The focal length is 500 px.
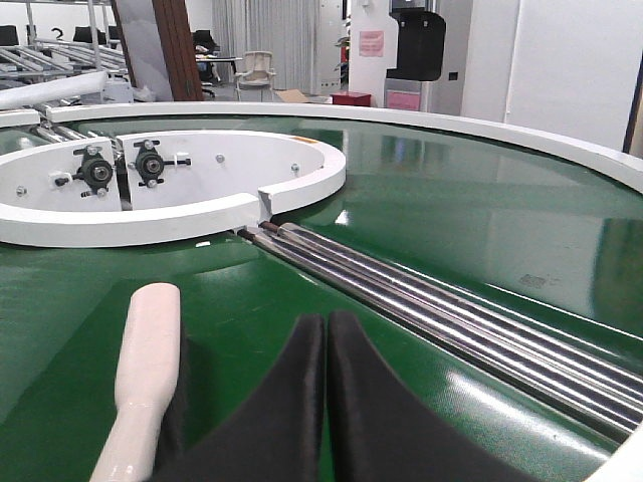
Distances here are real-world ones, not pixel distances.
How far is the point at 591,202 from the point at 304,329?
80.7cm

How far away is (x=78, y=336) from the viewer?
1.424 ft

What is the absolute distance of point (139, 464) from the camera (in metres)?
0.21

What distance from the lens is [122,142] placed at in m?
1.06

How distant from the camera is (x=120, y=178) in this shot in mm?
1073

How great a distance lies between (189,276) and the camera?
541 mm

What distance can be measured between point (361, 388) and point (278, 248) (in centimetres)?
53.8

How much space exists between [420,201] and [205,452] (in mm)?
758

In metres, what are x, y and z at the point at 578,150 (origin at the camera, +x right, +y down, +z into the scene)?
(0.523, -0.153, 1.026)

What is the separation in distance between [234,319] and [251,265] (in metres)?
0.12

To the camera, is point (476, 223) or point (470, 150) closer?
point (476, 223)

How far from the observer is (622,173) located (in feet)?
2.90

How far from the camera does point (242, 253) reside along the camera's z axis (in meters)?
0.60

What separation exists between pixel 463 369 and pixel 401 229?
308mm

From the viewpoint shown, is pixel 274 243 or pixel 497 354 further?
pixel 274 243

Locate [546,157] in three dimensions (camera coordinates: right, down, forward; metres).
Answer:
(0.484, -0.146, 1.084)

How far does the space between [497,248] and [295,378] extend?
0.58m

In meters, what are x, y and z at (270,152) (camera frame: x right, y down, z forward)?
(-0.116, -0.162, 1.103)

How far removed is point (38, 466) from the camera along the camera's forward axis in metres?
0.30

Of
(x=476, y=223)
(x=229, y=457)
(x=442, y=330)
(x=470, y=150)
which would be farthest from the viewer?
(x=470, y=150)

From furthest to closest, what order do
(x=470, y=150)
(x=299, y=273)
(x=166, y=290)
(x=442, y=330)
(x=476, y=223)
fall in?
1. (x=470, y=150)
2. (x=476, y=223)
3. (x=299, y=273)
4. (x=442, y=330)
5. (x=166, y=290)

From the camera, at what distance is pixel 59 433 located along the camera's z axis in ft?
1.08

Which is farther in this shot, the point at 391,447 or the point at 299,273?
the point at 299,273
